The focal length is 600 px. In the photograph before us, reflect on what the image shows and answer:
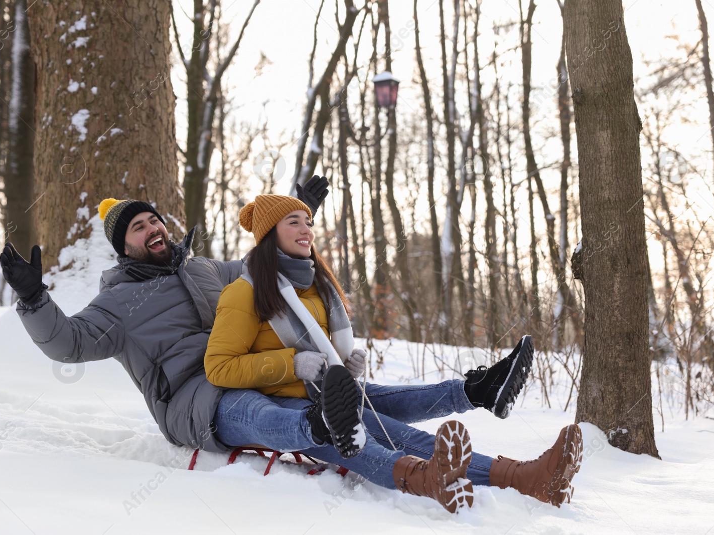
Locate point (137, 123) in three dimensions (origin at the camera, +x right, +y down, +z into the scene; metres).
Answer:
(-1.55, -1.02, 4.30)

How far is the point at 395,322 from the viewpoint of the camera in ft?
19.2

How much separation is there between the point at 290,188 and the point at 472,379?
7.43m

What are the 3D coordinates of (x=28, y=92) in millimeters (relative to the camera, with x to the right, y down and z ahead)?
(-3716, -1984, 6893)

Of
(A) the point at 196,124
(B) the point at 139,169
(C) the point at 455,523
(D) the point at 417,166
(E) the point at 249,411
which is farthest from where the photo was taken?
(D) the point at 417,166

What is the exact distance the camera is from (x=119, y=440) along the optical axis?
2.77m

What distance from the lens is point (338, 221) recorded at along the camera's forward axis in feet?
60.0

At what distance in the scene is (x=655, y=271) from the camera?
17.3 metres

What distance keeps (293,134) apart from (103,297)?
1440 cm

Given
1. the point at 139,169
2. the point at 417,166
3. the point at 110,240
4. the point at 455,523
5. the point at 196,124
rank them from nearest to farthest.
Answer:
the point at 455,523
the point at 110,240
the point at 139,169
the point at 196,124
the point at 417,166

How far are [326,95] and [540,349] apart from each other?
6021mm

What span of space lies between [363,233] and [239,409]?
14.3 meters

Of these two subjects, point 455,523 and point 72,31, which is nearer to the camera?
point 455,523

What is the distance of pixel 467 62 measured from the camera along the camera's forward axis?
13.1 m

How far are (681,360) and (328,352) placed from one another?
3632 mm

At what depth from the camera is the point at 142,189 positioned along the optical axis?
4.25 metres

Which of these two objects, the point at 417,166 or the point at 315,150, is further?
the point at 417,166

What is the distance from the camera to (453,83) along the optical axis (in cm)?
1206

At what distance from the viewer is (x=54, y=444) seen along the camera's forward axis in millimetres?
2517

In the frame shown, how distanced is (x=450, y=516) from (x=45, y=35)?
436cm

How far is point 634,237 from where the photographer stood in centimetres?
309

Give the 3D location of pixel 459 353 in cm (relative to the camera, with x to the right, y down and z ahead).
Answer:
(98, 82, 573)

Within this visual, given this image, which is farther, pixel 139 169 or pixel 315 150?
pixel 315 150
